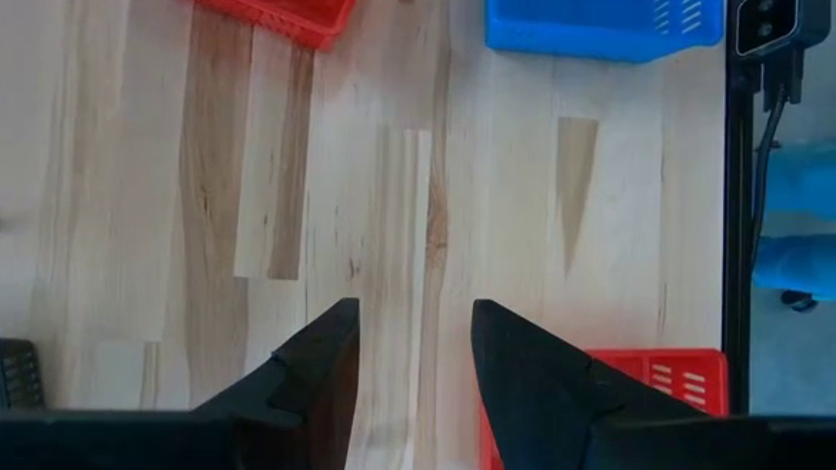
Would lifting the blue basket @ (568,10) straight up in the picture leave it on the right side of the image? Yes.
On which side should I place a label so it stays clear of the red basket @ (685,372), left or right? Left.
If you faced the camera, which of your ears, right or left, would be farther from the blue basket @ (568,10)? Right.
